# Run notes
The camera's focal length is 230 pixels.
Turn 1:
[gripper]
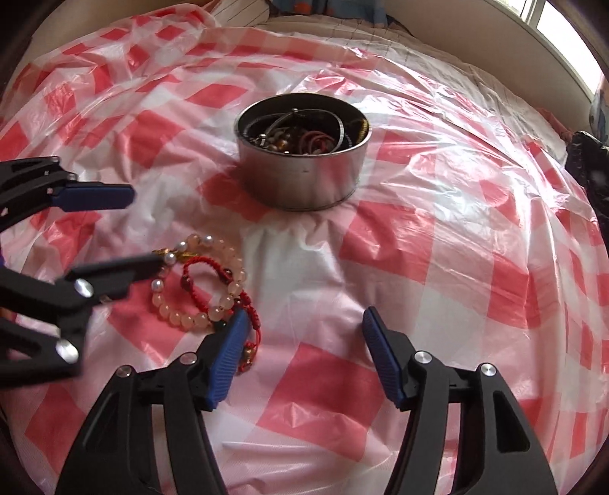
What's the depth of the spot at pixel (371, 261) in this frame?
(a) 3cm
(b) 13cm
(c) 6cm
(b)
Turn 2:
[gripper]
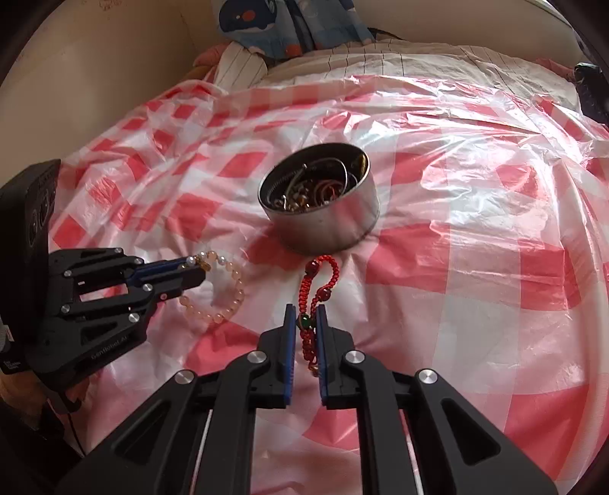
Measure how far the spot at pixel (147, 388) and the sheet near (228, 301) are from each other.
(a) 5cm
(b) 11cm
(b)
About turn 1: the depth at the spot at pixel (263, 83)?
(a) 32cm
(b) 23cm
(b)
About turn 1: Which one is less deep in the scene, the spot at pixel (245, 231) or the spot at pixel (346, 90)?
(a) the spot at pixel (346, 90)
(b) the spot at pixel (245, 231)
(b)
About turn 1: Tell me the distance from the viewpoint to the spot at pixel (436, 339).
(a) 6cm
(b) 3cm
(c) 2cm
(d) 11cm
(d)
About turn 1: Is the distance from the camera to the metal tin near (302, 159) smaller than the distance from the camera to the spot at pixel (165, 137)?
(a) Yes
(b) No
(a)
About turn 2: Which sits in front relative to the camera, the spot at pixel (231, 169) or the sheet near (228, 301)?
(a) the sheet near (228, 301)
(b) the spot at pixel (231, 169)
(a)
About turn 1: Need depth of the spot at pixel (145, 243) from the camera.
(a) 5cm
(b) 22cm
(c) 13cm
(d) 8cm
(c)
